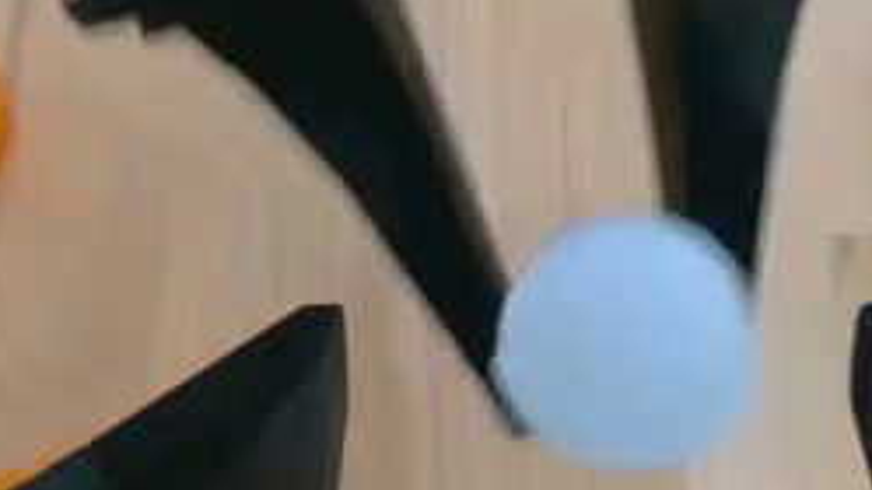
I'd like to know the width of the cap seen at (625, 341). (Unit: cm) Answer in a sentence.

The width across the cap seen at (625, 341) works out to 2.7 cm.

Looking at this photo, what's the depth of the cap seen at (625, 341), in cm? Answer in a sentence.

In camera coordinates, the cap seen at (625, 341) has a depth of 11.7 cm.

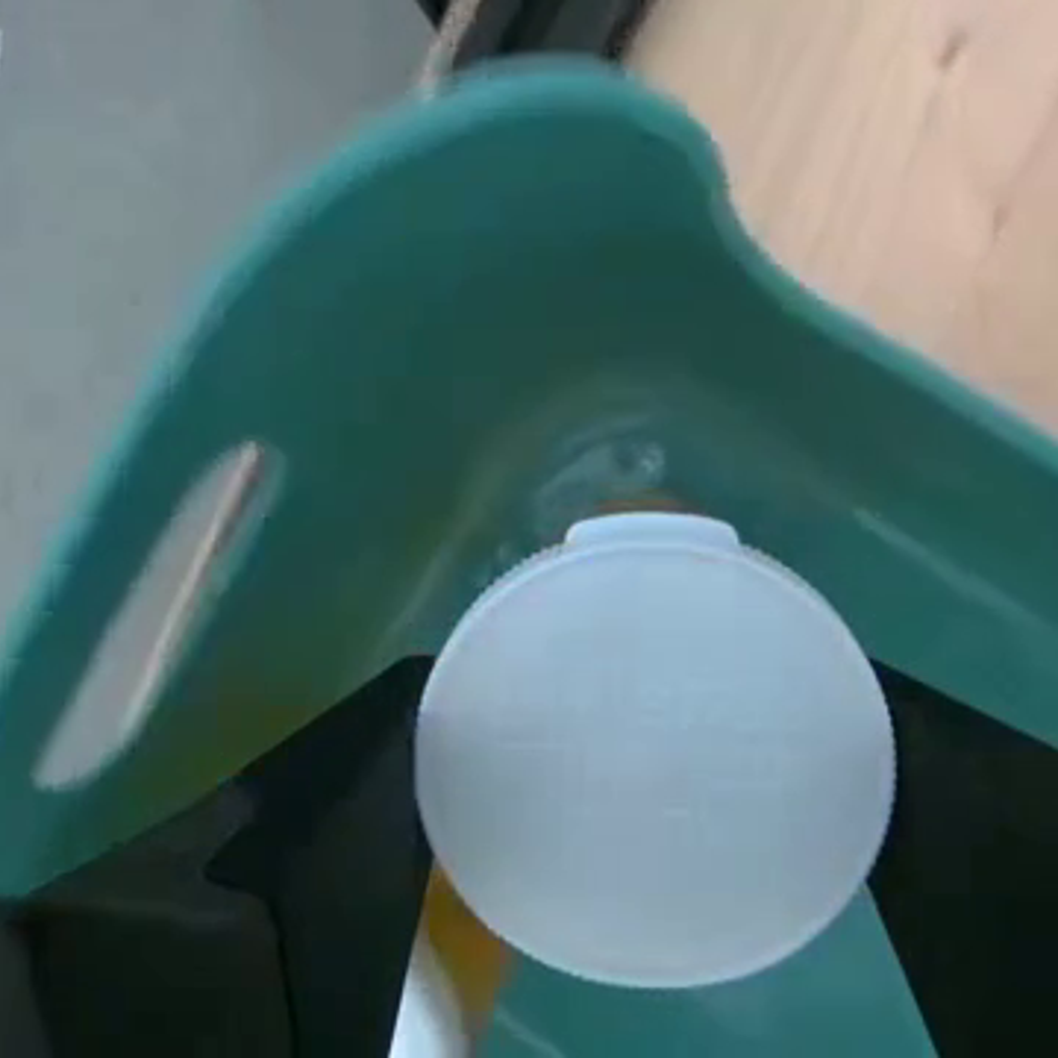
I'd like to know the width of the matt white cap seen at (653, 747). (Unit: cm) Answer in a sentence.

The width across the matt white cap seen at (653, 747) works out to 4.3 cm.

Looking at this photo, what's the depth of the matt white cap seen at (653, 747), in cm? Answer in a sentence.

In camera coordinates, the matt white cap seen at (653, 747) has a depth of 8.5 cm.

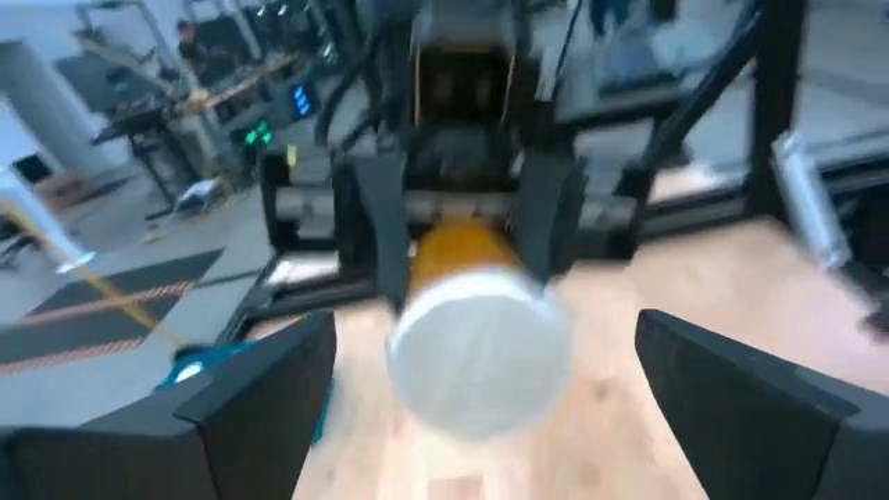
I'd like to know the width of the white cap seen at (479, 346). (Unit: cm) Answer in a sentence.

The width across the white cap seen at (479, 346) works out to 4.5 cm.

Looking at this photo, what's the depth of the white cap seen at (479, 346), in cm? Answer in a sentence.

In camera coordinates, the white cap seen at (479, 346) has a depth of 10.8 cm.

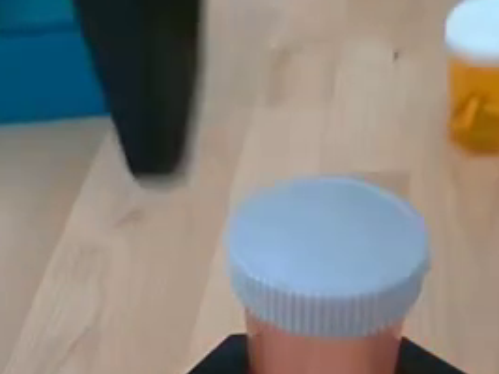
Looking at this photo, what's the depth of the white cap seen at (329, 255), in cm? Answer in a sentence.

In camera coordinates, the white cap seen at (329, 255) has a depth of 7.6 cm.

